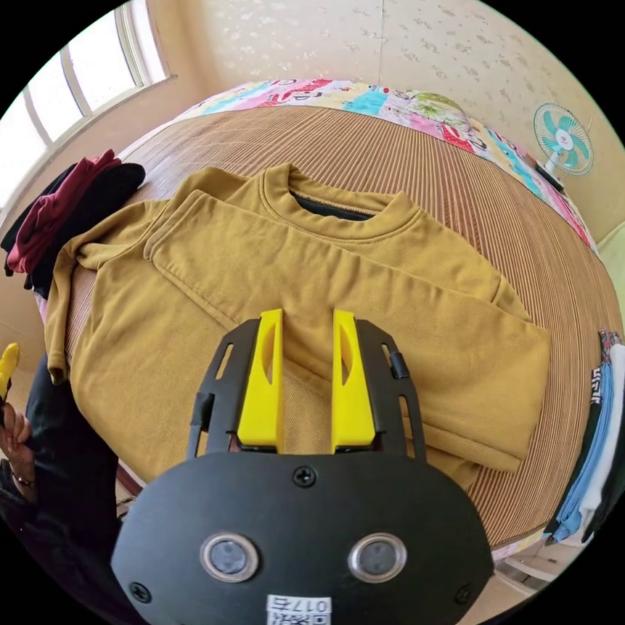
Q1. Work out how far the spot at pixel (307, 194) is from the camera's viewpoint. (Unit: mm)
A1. The spot at pixel (307, 194) sits about 294 mm away.

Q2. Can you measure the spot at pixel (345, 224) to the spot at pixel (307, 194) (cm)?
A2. ~8.9 cm

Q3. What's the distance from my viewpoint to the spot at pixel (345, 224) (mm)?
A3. Roughly 266 mm from the viewpoint.

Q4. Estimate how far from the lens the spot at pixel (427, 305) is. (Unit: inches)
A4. Roughly 8.2 in from the viewpoint.

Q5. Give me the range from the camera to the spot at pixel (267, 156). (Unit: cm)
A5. Approximately 37.0 cm.

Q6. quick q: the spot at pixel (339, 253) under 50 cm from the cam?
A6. Yes.

